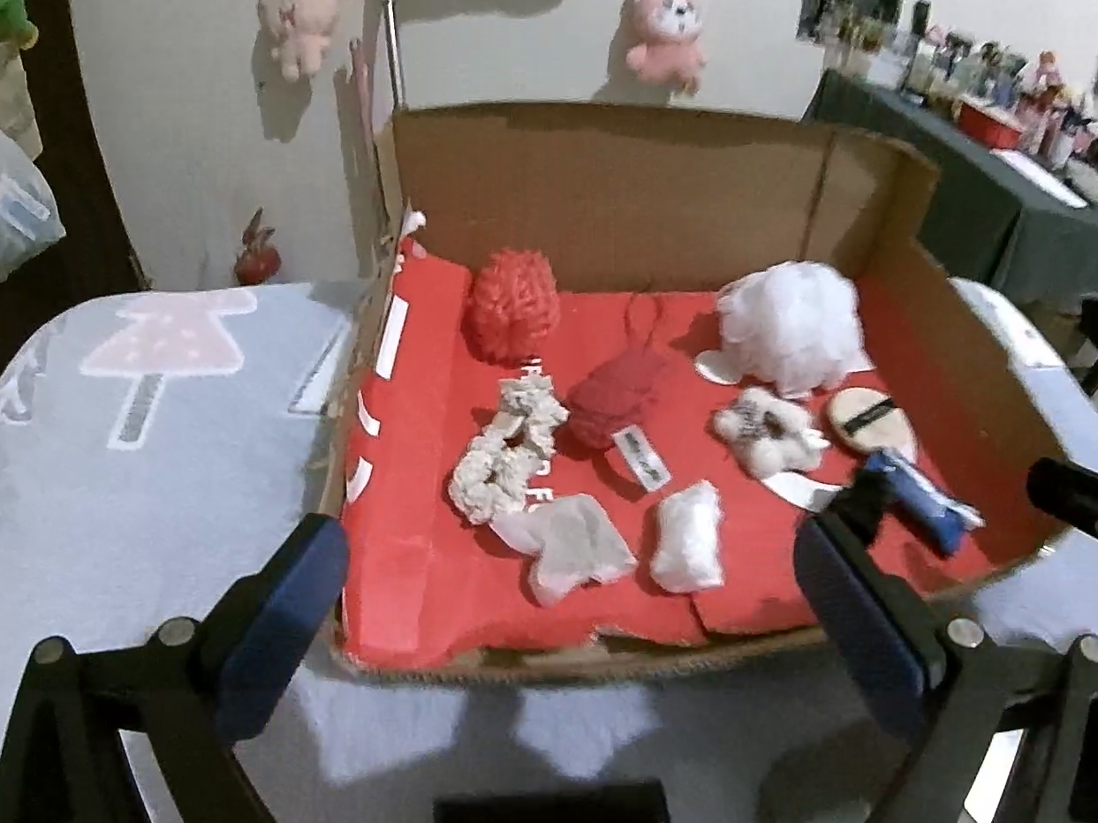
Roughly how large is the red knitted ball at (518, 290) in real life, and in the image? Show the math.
True size ~ 7.3 cm
Edges: (494, 364), (532, 250)
Size in pixels = sqrt((532 - 494)**2 + (364 - 250)**2) = 120 px
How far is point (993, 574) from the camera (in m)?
0.18
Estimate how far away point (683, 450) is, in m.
0.28
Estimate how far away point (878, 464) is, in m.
0.26
